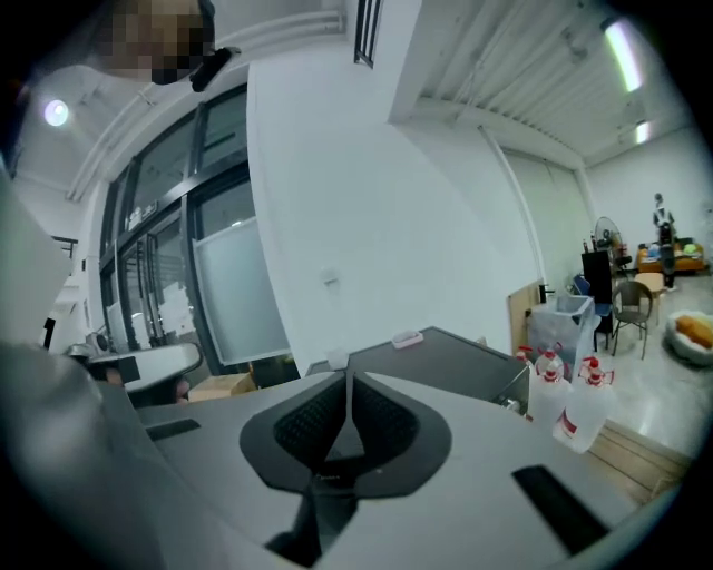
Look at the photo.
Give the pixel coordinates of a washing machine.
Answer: Not visible.
